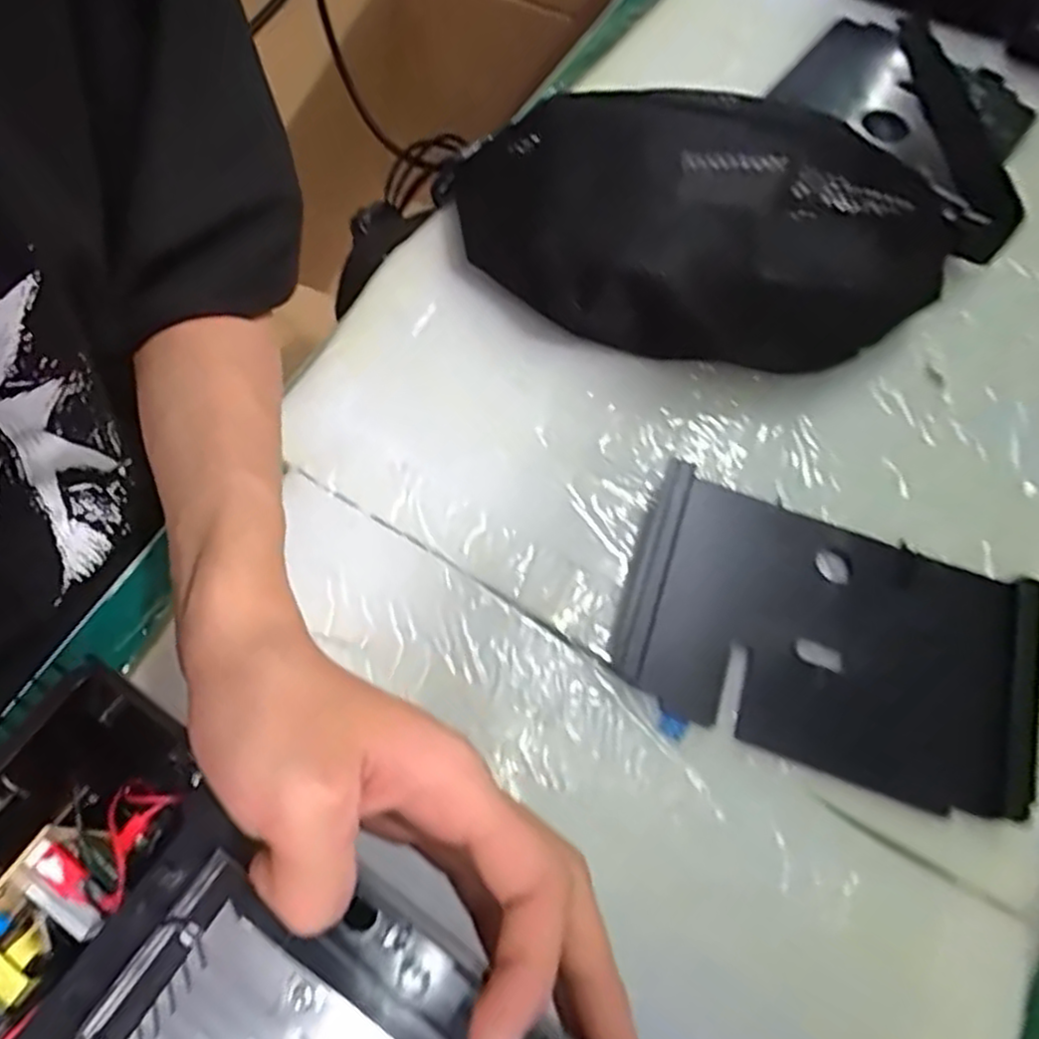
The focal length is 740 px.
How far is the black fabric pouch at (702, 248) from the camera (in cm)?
40.9
